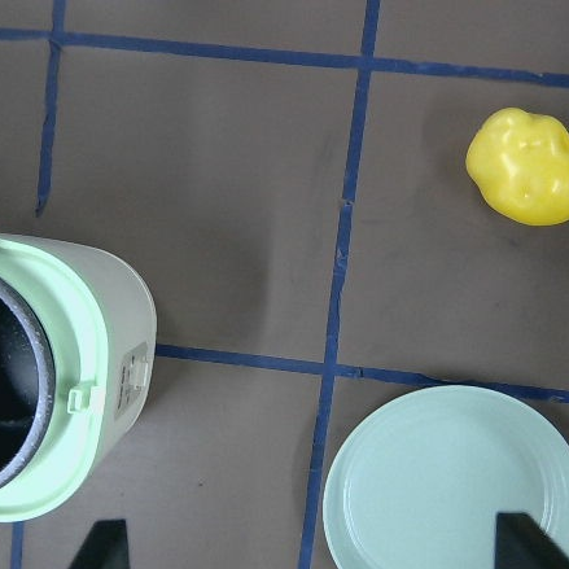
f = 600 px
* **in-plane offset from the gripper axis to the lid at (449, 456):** Right: 13.6 cm, down: 8.9 cm
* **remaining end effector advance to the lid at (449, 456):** 31.5 cm
